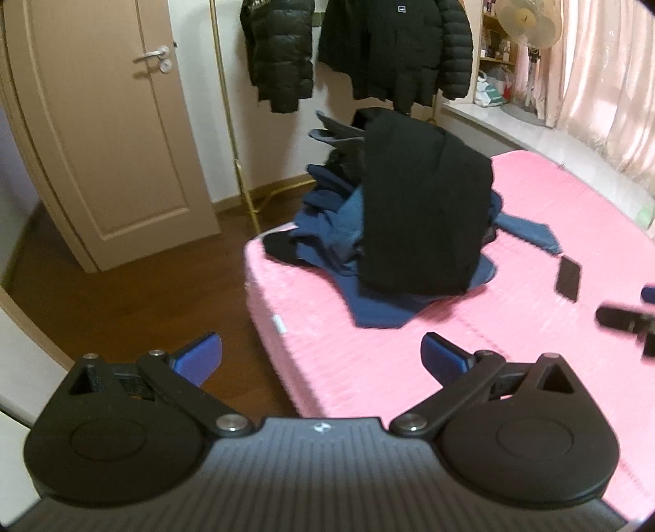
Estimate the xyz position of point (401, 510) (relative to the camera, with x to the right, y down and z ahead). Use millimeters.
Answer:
(13, 41, 38)

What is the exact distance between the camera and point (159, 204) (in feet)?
4.664

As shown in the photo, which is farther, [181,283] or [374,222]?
[181,283]

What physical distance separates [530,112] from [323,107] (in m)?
1.259

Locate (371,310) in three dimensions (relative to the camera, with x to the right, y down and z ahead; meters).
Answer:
(0.087, 0.078, 0.564)

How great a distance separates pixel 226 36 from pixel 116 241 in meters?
1.205

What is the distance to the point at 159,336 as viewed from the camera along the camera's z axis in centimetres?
119.8

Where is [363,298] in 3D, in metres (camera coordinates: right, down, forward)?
(0.071, 0.056, 0.575)

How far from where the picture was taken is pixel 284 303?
0.617 meters

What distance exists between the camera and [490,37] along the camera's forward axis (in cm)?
128.5

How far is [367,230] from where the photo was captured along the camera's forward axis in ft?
1.582

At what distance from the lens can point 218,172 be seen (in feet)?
5.201

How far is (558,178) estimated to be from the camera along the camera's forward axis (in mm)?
955

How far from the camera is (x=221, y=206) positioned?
5.768ft

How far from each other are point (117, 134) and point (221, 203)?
0.781 m

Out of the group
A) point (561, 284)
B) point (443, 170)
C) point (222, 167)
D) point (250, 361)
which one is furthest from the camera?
point (222, 167)

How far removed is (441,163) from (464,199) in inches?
2.68

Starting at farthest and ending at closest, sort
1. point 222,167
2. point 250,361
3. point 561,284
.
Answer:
point 222,167 → point 250,361 → point 561,284

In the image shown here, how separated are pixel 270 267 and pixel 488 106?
165.6 centimetres

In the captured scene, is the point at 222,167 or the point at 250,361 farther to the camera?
the point at 222,167

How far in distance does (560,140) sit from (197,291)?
82.67 inches

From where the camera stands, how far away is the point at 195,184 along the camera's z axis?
1429 mm

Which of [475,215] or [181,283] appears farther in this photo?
[181,283]
